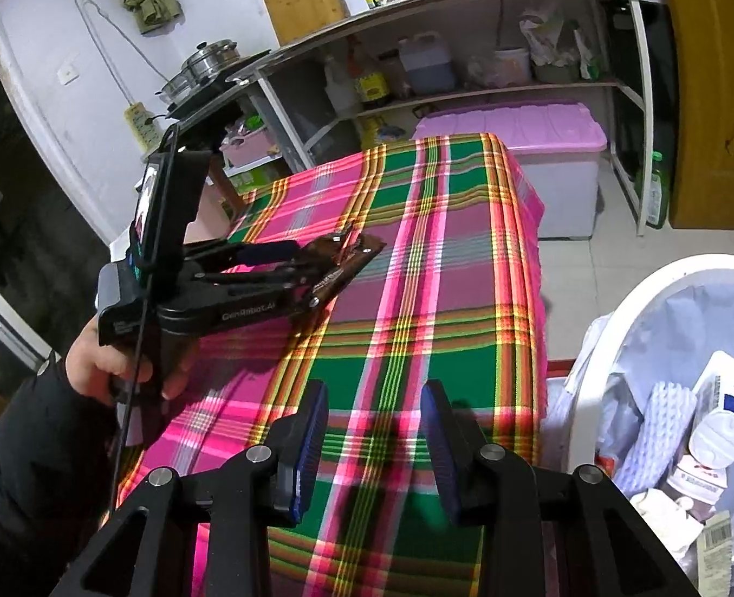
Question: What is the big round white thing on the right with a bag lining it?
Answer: It is a bin lined with a plastic bag and holding discarded items.

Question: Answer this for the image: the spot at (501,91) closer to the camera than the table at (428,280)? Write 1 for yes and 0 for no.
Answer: 0

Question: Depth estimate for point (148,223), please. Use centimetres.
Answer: 15

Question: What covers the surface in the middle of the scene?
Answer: It is covered with a brightly coloured plaid cloth in pink, green, yellow and other colours.

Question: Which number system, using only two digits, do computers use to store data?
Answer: Binary

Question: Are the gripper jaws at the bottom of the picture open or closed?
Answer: The gripper at the bottom is open, with a clear gap between its two jaws.

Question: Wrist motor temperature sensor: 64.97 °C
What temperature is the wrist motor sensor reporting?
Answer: The wrist motor sensor is reporting 64.97 °C.

